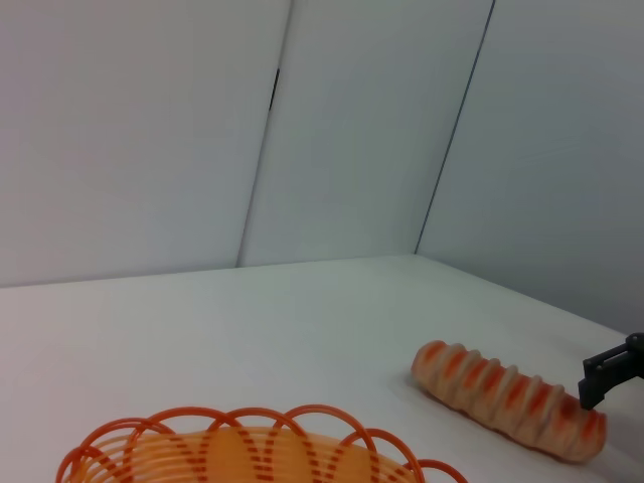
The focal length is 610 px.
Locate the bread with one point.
[507, 398]
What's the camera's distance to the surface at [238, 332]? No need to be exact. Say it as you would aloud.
Four hundred ninety-nine millimetres.
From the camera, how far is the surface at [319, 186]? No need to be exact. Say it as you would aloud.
Seven hundred thirty-four millimetres.
